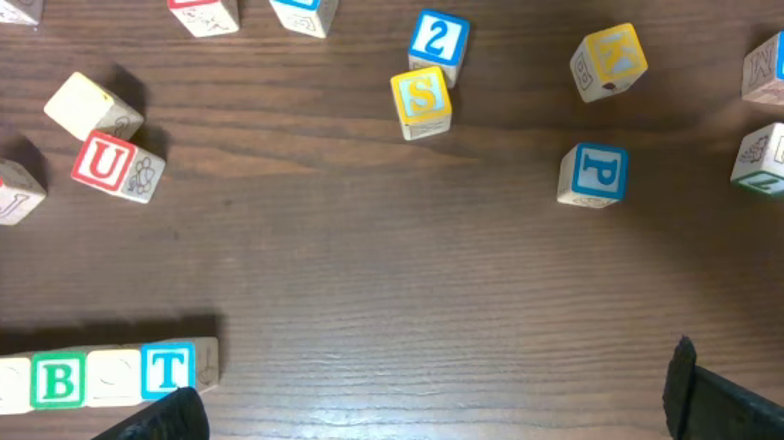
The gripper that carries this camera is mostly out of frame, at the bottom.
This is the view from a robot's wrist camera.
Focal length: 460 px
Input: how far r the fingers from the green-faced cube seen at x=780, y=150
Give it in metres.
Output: 0.277 m
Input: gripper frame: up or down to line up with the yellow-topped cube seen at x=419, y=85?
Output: up
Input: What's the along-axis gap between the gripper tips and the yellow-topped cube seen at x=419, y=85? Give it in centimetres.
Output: 20.6 cm
